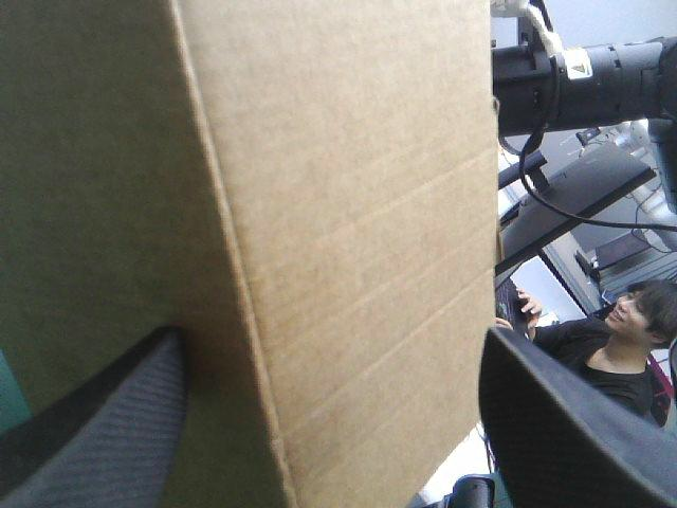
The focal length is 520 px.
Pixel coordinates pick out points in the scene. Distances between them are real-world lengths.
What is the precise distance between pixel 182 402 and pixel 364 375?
2.11 inches

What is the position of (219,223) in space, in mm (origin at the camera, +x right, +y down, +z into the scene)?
(-23, -1, 104)

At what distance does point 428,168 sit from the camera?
0.535 feet

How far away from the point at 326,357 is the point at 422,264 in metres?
0.049

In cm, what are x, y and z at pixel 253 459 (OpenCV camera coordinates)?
(-1.9, 5.6, 12.6)

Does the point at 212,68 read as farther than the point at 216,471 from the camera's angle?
No

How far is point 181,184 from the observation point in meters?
0.104

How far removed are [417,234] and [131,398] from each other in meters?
0.098

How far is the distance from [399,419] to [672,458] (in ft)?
0.340

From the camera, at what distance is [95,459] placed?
7.7 cm

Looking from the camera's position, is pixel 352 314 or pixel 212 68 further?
pixel 352 314

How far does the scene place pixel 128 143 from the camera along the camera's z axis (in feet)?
0.352

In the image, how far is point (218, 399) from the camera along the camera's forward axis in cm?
12.4

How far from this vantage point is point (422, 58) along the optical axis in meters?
0.153

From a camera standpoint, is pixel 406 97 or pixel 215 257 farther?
pixel 406 97

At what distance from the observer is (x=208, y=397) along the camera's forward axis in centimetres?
12.5

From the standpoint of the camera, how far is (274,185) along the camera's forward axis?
113 millimetres

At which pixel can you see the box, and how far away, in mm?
(348, 213), 135 mm
